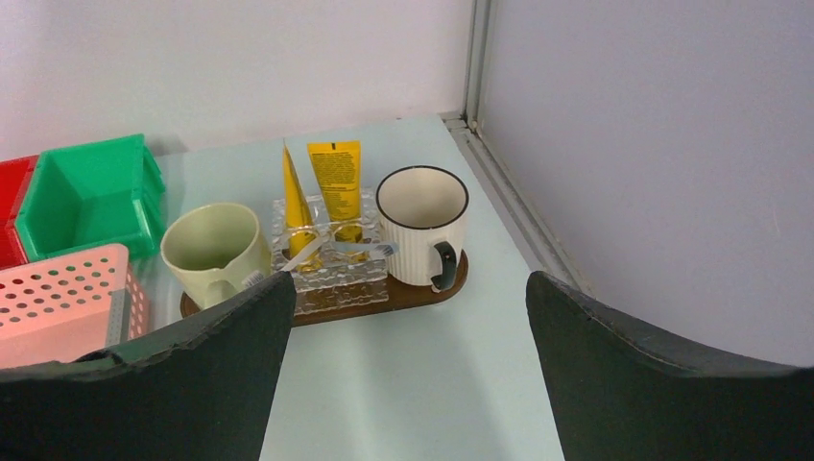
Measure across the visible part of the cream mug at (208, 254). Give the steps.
True size: about 8.4 cm
Opposite edges: (174, 274), (260, 225)
Size in the image = sqrt((260 - 174)^2 + (274 - 225)^2) = 99 px
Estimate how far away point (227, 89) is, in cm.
63.9
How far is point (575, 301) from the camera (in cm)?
11.0
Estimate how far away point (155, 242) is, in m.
0.49
